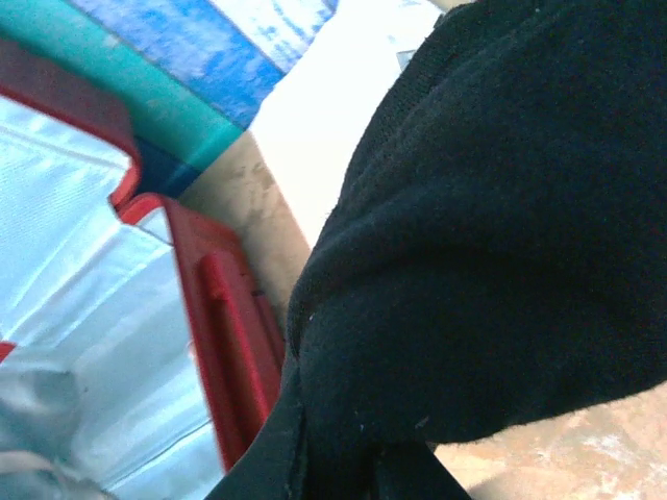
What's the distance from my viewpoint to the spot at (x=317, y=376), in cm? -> 7.4
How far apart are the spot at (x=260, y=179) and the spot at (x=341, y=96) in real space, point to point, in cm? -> 14.3
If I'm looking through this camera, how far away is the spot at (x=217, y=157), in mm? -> 578
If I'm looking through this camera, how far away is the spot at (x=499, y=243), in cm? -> 7.6
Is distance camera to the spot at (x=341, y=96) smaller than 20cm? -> No.
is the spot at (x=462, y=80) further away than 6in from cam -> No.
